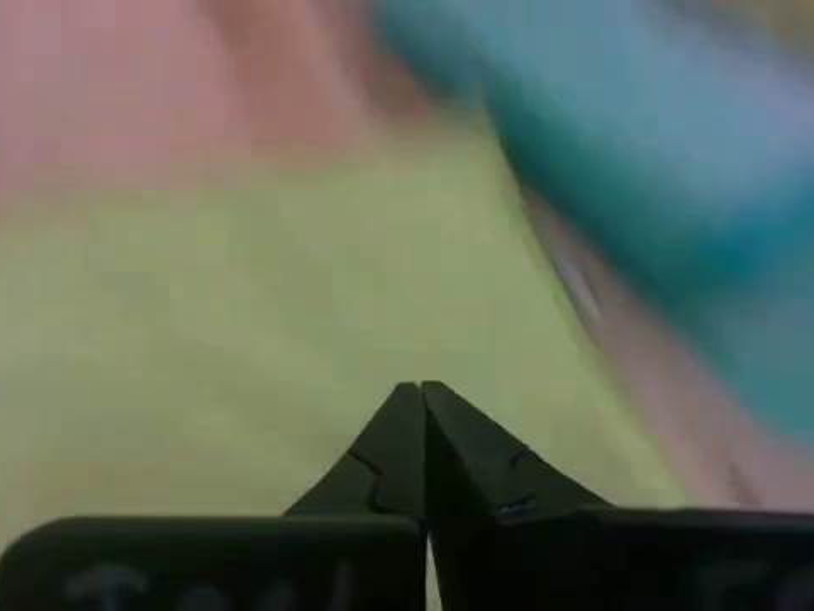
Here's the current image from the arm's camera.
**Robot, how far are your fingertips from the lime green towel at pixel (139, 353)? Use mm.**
77

